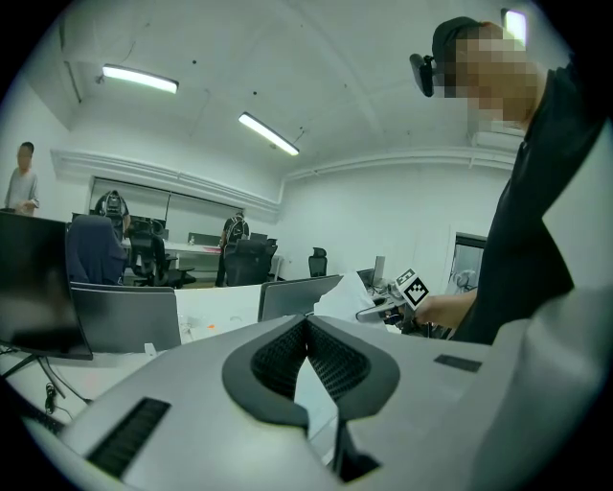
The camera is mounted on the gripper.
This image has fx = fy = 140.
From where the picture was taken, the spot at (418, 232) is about 6.6 ft away.
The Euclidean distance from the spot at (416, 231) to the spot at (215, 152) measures 14.3 ft.
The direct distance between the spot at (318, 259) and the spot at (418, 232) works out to 5.7 ft.
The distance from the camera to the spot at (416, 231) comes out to 6.6 ft.
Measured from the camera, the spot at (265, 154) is 11.3 ft away.
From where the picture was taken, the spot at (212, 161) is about 8.7 ft away.
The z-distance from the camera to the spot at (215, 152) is 8.8 ft.
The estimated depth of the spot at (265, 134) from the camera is 6.6 ft.
